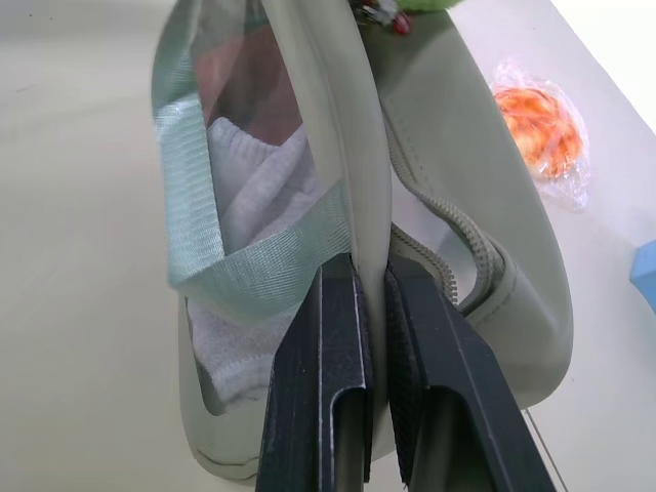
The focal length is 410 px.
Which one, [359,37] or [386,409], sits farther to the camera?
[359,37]

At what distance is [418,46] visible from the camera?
0.137 meters

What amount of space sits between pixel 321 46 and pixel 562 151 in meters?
0.368

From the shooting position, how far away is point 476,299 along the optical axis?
0.297 feet

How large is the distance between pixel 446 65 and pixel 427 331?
10.5 cm

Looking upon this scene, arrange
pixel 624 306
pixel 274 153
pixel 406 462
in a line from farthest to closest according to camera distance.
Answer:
pixel 624 306
pixel 274 153
pixel 406 462

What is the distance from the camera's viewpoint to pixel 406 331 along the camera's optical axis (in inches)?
2.58

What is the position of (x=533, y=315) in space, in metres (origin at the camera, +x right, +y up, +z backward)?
(0.048, -0.016, -0.092)

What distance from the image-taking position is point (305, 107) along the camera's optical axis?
0.354 feet

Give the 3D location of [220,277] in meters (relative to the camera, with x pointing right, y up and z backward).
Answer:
(-0.031, -0.010, -0.122)

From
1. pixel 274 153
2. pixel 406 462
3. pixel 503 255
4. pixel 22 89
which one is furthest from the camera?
pixel 22 89

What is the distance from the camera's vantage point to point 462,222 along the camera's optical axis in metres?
0.093

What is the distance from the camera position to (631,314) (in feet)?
1.136

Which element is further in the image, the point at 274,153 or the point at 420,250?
the point at 274,153

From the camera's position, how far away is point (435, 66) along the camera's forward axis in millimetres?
135

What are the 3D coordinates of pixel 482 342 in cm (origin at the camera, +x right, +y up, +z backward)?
(2.5, -1.6, -6.4)

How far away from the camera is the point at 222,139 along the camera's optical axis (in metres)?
0.163

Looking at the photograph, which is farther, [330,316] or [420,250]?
[420,250]

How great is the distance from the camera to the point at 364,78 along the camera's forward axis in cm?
9.4

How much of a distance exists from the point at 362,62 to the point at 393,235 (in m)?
0.042

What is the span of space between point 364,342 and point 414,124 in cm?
8.6

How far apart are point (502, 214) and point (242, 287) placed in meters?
0.077
